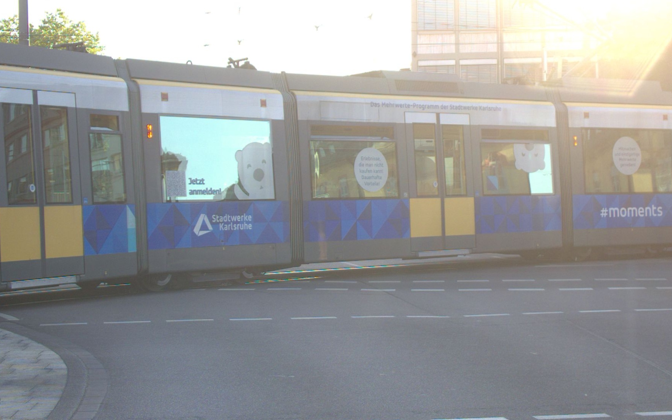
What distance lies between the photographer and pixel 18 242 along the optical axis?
15813 mm

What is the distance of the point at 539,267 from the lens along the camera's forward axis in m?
24.0

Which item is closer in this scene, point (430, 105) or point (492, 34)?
point (430, 105)

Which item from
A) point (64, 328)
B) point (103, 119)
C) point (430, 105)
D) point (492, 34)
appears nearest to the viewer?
point (64, 328)

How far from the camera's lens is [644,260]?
25506mm

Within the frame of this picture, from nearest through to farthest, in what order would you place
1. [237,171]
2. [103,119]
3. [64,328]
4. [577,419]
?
[577,419]
[64,328]
[103,119]
[237,171]

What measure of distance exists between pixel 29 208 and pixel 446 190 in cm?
883

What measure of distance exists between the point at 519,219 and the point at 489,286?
13.1 feet

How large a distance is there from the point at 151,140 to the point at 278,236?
288 centimetres

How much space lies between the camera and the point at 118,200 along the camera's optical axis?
1755 cm

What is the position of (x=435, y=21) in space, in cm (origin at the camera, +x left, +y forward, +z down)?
(-418, 5506, -786)

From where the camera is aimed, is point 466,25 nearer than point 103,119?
No

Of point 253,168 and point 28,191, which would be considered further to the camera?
point 253,168

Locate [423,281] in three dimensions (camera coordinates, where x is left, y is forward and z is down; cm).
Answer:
(-136, 2044, 111)

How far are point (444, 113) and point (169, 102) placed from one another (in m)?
5.78

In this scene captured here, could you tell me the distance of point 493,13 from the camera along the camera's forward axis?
180 feet

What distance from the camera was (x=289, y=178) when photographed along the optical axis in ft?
66.6

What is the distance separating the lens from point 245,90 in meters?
19.7

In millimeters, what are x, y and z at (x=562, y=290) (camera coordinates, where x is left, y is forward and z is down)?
(-3232, 18688, 1146)

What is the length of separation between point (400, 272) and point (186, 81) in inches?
228

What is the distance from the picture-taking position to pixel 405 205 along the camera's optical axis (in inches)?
853

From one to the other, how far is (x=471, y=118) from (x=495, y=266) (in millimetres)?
2992

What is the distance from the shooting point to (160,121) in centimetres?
2136
